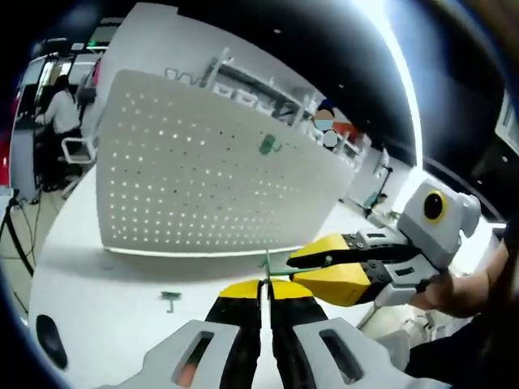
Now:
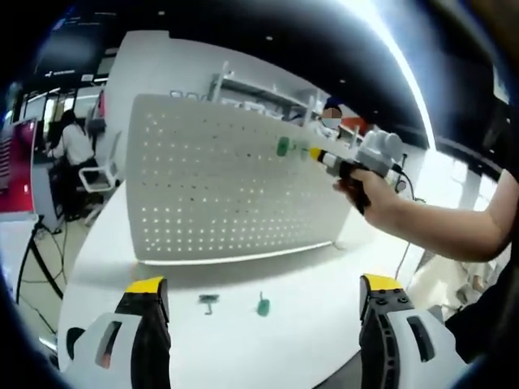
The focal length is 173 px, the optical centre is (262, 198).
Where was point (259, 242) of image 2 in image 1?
[229, 240]
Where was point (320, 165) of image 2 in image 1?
[303, 168]
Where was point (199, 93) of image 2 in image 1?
[194, 75]
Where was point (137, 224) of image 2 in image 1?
[104, 209]
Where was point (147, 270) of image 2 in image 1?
[112, 257]
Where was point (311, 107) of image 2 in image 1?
[305, 106]
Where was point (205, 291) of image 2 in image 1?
[168, 287]
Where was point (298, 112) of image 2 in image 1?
[290, 108]
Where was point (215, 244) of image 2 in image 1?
[182, 238]
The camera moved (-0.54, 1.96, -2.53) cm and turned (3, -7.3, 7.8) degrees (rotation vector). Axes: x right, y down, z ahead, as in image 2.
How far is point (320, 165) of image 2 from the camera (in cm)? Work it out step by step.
Match in image 1: (303, 168)
Lens distortion: small
Corrected for the turn = (303, 168) rotated by (-3, 7.3, -7.8) degrees = (323, 169)
Disparity in y = 169 - 165 = 4 px, too small to triangulate
Depth by eye ~ 45.1 cm
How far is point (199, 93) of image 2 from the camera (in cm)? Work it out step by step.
Match in image 1: (194, 75)
Lens distortion: too large to triangulate
Depth by eye ~ 218.6 cm
